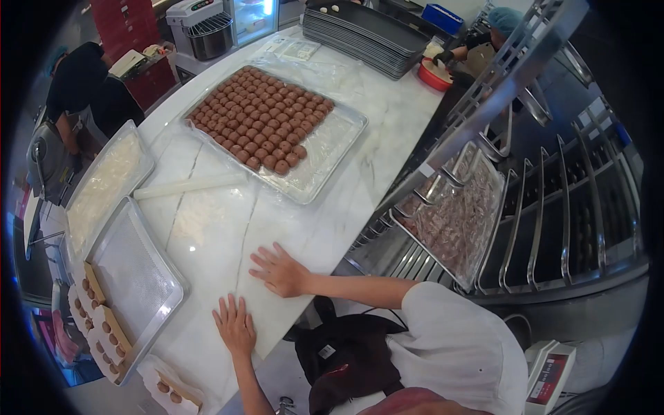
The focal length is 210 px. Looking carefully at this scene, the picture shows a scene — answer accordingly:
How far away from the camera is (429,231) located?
2.012 feet

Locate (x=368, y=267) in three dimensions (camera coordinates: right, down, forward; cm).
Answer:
(23.5, 39.8, 138.2)

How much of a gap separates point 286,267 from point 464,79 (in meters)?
1.183

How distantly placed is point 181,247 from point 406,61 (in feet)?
3.551

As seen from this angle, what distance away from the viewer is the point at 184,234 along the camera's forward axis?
0.491 m

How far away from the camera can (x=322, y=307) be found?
1.267m

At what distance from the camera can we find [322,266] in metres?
0.529

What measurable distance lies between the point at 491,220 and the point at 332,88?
0.821m

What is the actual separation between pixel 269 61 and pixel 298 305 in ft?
3.061

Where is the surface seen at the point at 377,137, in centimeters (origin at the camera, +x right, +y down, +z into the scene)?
(15.6, -24.9, 71.2)

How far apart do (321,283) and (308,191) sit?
0.250 meters

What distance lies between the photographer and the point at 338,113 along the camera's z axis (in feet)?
2.309

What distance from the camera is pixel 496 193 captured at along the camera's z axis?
2.377 ft

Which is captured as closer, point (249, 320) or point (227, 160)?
point (249, 320)

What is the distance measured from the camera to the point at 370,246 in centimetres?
149.5

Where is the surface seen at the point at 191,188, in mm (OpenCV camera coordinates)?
(-426, -58, 534)

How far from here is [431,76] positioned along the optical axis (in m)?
0.841

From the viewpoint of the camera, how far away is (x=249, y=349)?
0.409 m

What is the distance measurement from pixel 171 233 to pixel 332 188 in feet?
1.652

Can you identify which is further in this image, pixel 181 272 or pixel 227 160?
pixel 227 160
